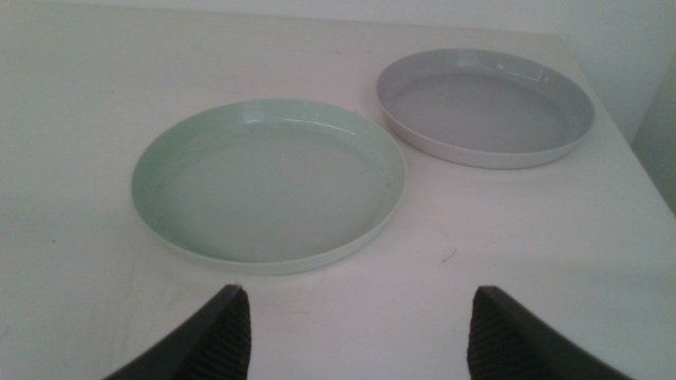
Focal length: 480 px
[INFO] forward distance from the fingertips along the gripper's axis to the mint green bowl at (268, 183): 0.230 metres
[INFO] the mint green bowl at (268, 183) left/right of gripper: Left
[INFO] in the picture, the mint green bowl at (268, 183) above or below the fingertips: Above
